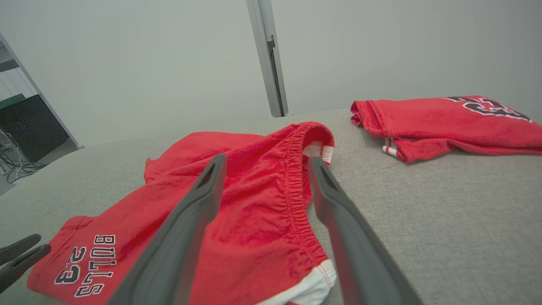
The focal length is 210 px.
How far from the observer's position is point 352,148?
28.5 cm

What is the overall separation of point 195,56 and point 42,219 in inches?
22.46

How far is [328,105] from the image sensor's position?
2.314ft

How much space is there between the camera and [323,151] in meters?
0.242

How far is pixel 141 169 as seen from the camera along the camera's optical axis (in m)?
0.352

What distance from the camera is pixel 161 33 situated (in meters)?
0.656

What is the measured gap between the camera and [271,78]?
0.688m

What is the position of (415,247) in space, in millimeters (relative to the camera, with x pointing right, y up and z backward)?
(120, -81, -164)

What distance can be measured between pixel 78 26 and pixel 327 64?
33.42 inches

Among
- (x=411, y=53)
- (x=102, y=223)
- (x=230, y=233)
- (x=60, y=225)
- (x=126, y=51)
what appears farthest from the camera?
(x=126, y=51)

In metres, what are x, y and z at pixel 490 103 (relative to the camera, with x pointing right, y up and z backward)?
(0.320, 0.064, -0.281)

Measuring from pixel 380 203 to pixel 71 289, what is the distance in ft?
0.996

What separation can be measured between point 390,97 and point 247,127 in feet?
1.667

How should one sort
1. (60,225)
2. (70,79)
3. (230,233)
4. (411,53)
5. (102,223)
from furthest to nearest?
1. (70,79)
2. (411,53)
3. (60,225)
4. (102,223)
5. (230,233)

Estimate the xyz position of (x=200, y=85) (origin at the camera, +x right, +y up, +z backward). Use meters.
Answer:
(-0.241, 0.224, -0.731)

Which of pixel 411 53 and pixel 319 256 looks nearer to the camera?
pixel 319 256

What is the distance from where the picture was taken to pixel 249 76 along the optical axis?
2.256 feet

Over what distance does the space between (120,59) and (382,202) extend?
35.69 inches

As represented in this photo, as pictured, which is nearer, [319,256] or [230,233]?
[319,256]

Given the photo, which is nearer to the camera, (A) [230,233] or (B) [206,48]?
(A) [230,233]

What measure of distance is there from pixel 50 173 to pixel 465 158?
0.753m

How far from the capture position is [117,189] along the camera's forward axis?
31.5 cm

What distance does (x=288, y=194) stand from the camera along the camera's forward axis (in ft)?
0.597
